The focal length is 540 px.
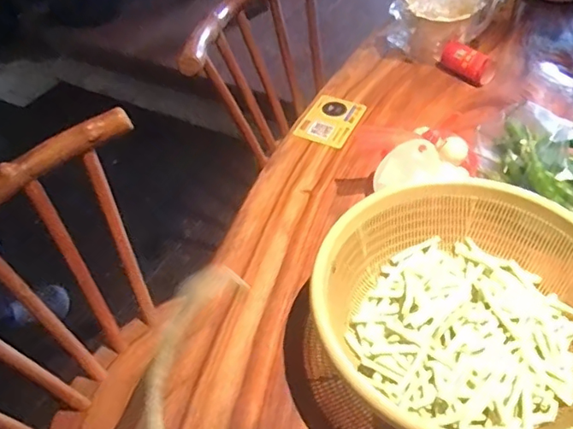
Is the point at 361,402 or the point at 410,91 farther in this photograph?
the point at 410,91

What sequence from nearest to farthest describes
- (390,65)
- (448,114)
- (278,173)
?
1. (278,173)
2. (448,114)
3. (390,65)

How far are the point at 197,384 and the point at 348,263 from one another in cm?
22.1

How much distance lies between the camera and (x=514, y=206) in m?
0.650

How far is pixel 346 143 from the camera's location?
2.934 feet

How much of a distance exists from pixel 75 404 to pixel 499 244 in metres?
0.673

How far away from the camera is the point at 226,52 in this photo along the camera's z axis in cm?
121.1

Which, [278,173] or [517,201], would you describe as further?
[278,173]

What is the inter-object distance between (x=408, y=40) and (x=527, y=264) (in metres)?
0.541

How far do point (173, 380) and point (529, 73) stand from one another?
83.8 cm

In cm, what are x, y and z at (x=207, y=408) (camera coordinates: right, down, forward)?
(-8.6, 21.2, 59.9)

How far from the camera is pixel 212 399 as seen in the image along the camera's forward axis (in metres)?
0.606

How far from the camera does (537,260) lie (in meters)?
0.671

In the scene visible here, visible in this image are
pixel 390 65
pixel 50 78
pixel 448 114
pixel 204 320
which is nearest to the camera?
pixel 204 320

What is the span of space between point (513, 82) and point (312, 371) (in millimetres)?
675

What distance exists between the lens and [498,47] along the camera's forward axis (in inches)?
42.36

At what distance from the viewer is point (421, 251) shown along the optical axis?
0.686m

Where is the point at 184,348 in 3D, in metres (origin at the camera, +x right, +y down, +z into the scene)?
(-0.120, 0.158, 0.646)

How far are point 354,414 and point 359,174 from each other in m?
0.383

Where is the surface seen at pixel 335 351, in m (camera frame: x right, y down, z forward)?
(0.050, 0.136, 0.540)

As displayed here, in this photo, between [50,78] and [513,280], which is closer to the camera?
[513,280]

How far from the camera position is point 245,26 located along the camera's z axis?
1.191m

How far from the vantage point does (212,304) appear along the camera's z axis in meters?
0.691
